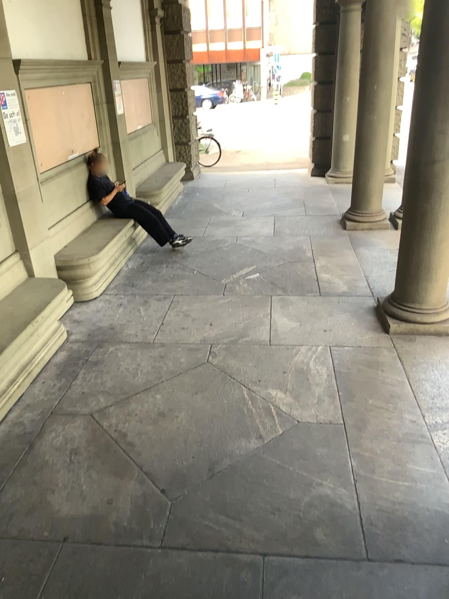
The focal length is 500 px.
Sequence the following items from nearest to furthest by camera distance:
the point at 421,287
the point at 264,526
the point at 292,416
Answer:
the point at 264,526, the point at 292,416, the point at 421,287

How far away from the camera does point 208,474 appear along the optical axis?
2832 millimetres

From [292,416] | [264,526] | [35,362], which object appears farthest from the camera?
[35,362]

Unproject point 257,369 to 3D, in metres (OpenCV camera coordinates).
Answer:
(0.26, 0.59, 3.82)

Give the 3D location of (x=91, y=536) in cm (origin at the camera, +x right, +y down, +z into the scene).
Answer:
(-66, 121, 248)

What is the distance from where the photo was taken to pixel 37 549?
2.42 meters

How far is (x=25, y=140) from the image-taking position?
4.18m

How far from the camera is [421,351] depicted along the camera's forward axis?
3.96m

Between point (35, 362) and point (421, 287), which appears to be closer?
point (35, 362)

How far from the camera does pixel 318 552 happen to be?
7.69 ft

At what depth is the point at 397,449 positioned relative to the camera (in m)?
2.96

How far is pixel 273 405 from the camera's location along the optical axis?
3.41 metres

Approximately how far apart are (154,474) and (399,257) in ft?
8.59

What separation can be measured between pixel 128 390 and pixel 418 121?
2.93 meters

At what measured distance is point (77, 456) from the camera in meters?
3.01

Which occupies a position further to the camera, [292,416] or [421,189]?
[421,189]

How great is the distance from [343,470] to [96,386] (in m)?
1.87

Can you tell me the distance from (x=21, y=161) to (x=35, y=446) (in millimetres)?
2347

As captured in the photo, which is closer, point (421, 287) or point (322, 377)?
point (322, 377)

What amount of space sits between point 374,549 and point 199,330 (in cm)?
245

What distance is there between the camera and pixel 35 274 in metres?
4.49

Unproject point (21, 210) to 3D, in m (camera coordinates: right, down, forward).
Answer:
(-1.71, -0.70, 4.20)

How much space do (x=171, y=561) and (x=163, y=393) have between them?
4.50 feet
